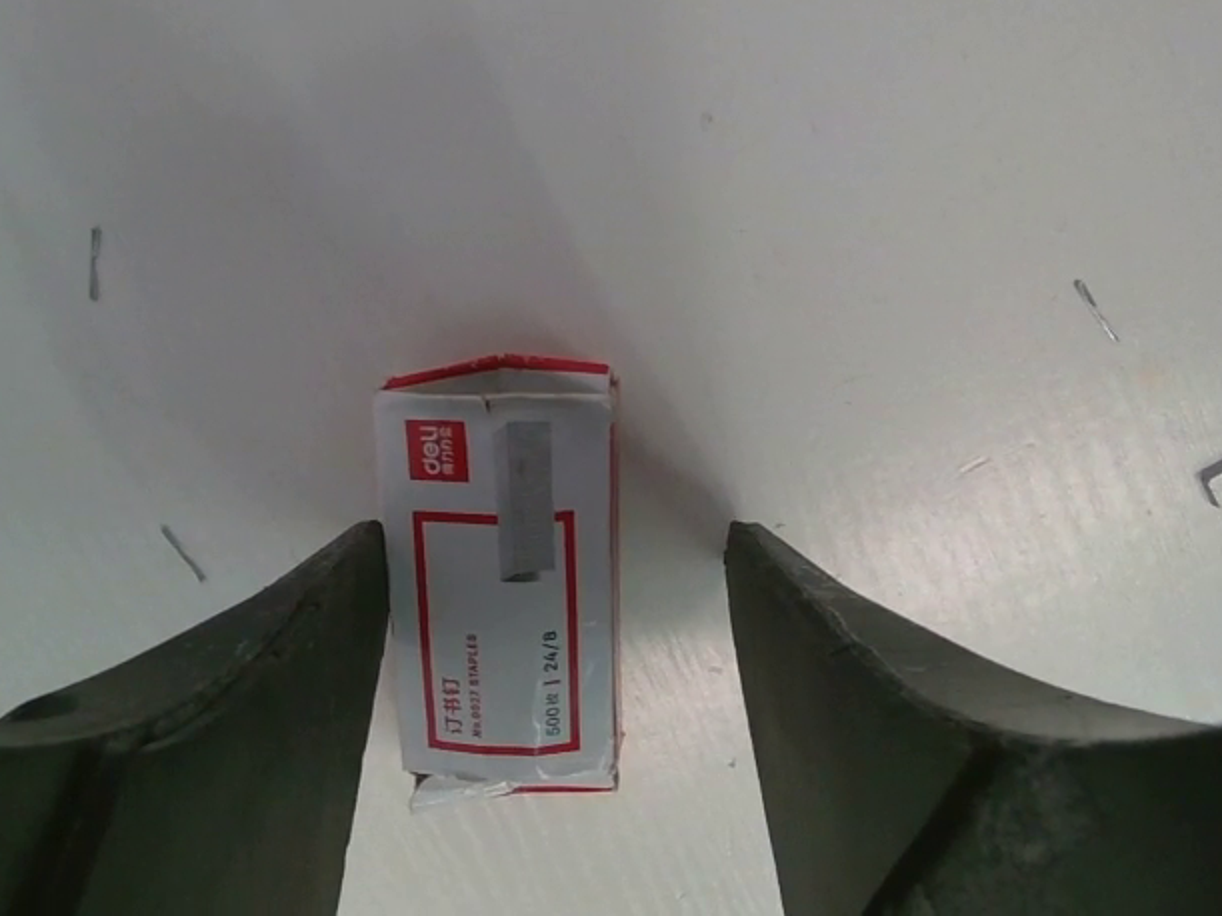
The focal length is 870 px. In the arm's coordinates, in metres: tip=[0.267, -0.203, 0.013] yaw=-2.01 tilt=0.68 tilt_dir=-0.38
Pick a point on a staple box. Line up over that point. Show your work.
Staple box: at (501, 575)
Spot straight below the gripper: (556, 543)
Gap right in the image: about -0.009 m
Gap up in the image: about -0.001 m
Image right, in the arm's axes = (cos(yaw), sin(yaw)) = (cos(-2.01), sin(-2.01)) = (-0.425, -0.905)
Image up, in the arm's axes = (-sin(yaw), cos(yaw)) = (0.905, -0.425)
Move = gap right * image right + gap up * image up = -0.009 * (-0.425, -0.905) + (-0.001) * (0.905, -0.425) = (0.003, 0.009) m
New position = tip + move = (0.267, -0.203) + (0.003, 0.009) = (0.270, -0.194) m
Length of the move = sqrt(0.003^2 + 0.009^2) = 0.009 m
Already lined up (within 0.02 m)? 0.009 < 0.02, so yes
